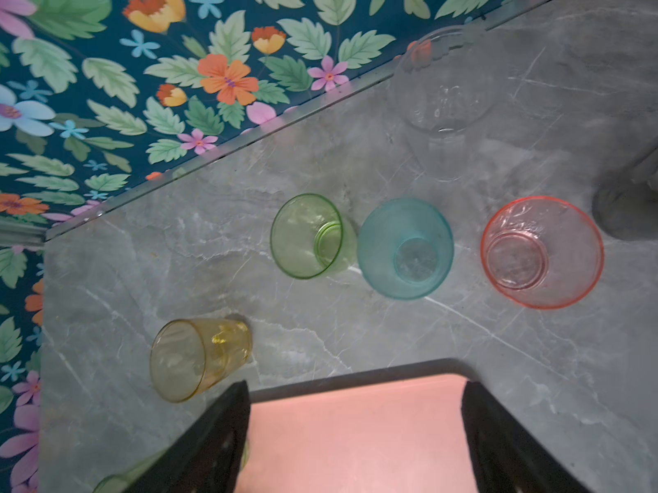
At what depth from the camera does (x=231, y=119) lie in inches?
17.73

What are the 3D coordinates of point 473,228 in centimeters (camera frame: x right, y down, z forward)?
(16.8, -2.0, 30.7)

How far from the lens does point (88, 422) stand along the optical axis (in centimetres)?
51.2

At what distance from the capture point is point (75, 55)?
0.330 meters

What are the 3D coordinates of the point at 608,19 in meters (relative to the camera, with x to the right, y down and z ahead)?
(0.311, -0.238, 0.273)

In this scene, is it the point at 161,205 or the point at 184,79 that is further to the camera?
the point at 161,205

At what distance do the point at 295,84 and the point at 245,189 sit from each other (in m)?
0.166

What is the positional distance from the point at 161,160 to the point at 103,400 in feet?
1.284

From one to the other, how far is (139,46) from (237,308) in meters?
0.324

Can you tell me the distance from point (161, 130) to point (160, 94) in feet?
0.230

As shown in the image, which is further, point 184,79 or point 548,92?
point 184,79

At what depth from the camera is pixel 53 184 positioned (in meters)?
0.532

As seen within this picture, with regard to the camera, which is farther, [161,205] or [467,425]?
[161,205]

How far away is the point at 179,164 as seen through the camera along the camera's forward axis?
0.532 m

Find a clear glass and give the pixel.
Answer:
(444, 85)

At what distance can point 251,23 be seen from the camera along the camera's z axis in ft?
1.050

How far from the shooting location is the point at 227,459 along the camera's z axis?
0.087 meters

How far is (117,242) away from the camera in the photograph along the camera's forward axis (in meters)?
0.547
